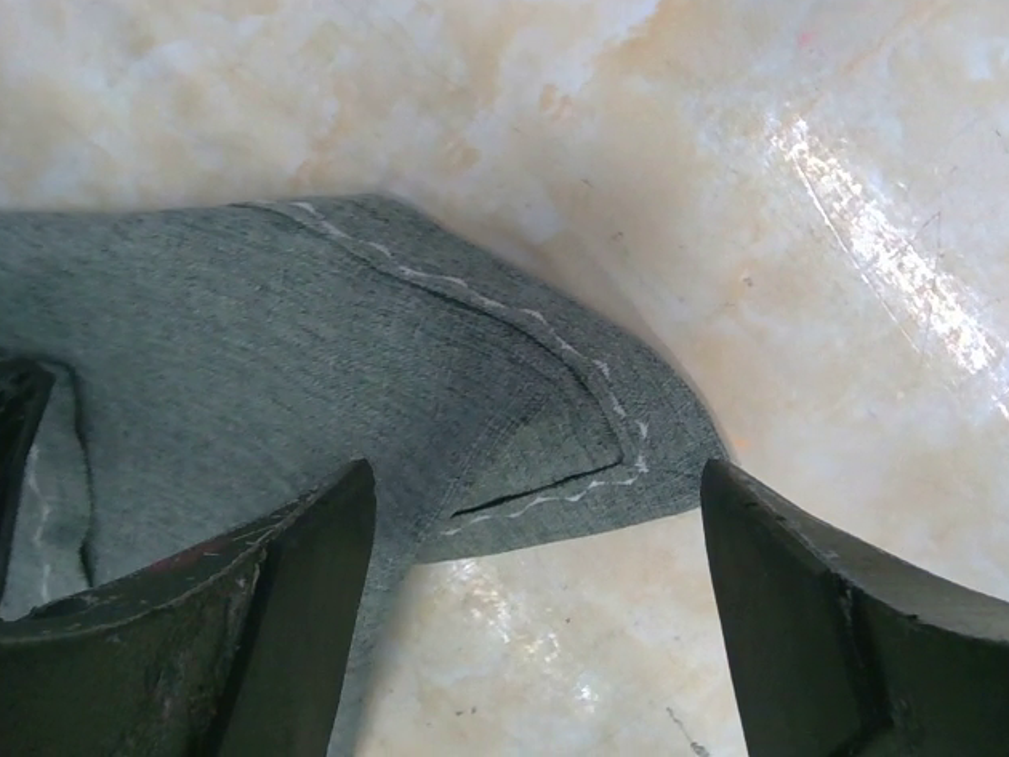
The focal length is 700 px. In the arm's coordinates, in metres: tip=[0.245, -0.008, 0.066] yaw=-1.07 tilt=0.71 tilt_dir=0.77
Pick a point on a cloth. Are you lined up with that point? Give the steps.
Cloth: pixel (274, 340)
Going straight down, the gripper lands at: (581, 415)
Offset right in the image ≈ -0.096 m
Offset up in the image ≈ 0.019 m
Image right, in the arm's axes = (cos(yaw), sin(yaw)) = (cos(-1.07), sin(-1.07)) = (0.480, -0.877)
Image up, in the arm's axes = (-sin(yaw), cos(yaw)) = (0.877, 0.480)
Move = offset right × image right + offset up × image up = -0.096 × (0.480, -0.877) + 0.019 × (0.877, 0.480) = (-0.029, 0.093) m
New position = tip + move = (0.245, -0.008) + (-0.029, 0.093) = (0.216, 0.085) m
Distance to move = √((-0.029)² + 0.093²) = 0.097 m
Lined up (within 0.02 m)? 0.097 ≥ 0.02, so no
